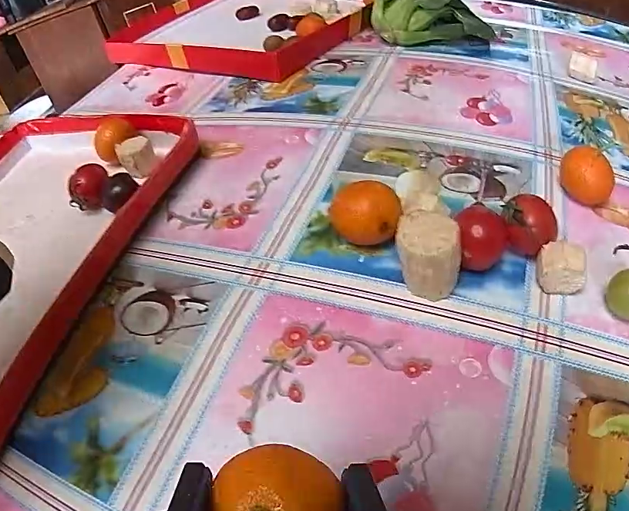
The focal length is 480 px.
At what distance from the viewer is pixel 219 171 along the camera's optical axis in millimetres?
324

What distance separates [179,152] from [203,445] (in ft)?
0.65

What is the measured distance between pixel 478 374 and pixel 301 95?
28.0 cm

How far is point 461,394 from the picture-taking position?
18.7 centimetres

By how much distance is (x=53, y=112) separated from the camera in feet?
5.29

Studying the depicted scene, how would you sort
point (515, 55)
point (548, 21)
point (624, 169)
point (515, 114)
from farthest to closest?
1. point (548, 21)
2. point (515, 55)
3. point (515, 114)
4. point (624, 169)

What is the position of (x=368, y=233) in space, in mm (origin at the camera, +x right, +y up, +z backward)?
(27, 11, -236)

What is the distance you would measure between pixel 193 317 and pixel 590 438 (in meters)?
0.20

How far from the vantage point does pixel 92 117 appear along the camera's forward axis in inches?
13.79

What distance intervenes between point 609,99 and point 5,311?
50.6 cm

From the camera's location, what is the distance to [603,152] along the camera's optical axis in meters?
0.30

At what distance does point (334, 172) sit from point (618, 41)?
1.452ft

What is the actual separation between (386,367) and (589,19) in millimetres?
560

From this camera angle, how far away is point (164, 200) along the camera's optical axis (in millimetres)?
310

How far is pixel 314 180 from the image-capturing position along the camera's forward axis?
0.984ft

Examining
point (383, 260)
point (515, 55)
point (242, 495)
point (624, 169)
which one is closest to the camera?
point (242, 495)

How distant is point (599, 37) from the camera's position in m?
0.46

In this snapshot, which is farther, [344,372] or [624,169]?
[624,169]

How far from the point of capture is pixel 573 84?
1.236 ft

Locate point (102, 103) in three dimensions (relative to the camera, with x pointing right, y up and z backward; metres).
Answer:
(-0.211, 0.166, -0.439)

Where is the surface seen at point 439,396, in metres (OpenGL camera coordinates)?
(0.053, -0.057, -0.188)

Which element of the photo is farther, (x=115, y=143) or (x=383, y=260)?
(x=115, y=143)
